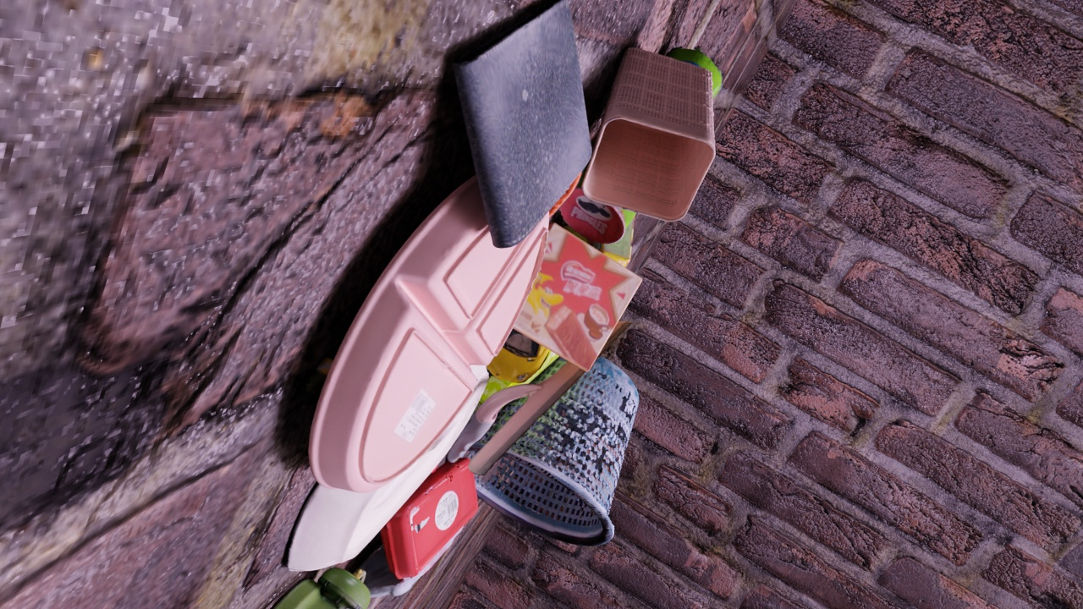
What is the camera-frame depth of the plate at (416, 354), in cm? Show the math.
Opposite edges: (478, 185), (318, 482)
Real span across the line of sight ≈ 21.0 cm
Span in pixels = √((478 − 318)² + (482 − 185)²) = 337 px
Focal length ≈ 780 px
Distance = focal length × real span / span in pixels = 780 × 21.0 / 337 = 48.6 cm
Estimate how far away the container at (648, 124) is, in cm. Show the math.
Opposite edges: (681, 61), (636, 212)
Real span across the line of sight ≈ 13.2 cm
Span in pixels = √((681 − 636)² + (212 − 61)²) = 158 px
Distance = focal length × real span / span in pixels = 780 × 13.2 / 158 = 65.2 cm
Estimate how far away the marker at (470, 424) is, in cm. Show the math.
Opposite edges: (484, 367), (454, 463)
Real span across the line of sight ≈ 10.8 cm
Span in pixels = √((484 − 454)² + (463 − 367)²) = 101 px
Distance = focal length × real span / span in pixels = 780 × 10.8 / 101 = 83.4 cm
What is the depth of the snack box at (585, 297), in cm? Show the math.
Opposite edges: (597, 249), (540, 345)
Real span across the line of sight ≈ 9.8 cm
Span in pixels = √((597 − 540)² + (345 − 249)²) = 112 px
Distance = focal length × real span / span in pixels = 780 × 9.8 / 112 = 68.3 cm
